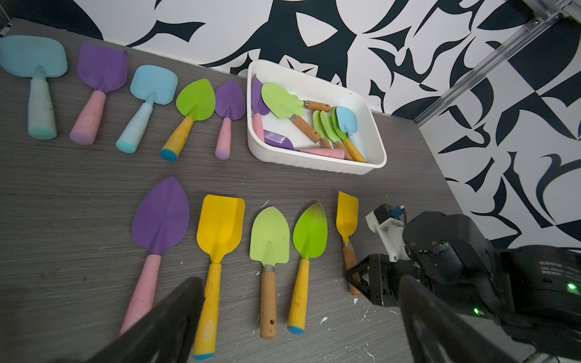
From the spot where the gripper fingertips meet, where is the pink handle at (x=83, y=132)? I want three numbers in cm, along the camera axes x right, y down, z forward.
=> (-31.0, -10.7, 19.9)
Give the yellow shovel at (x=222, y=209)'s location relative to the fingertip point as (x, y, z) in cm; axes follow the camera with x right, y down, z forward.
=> (-12.2, 0.4, 24.1)
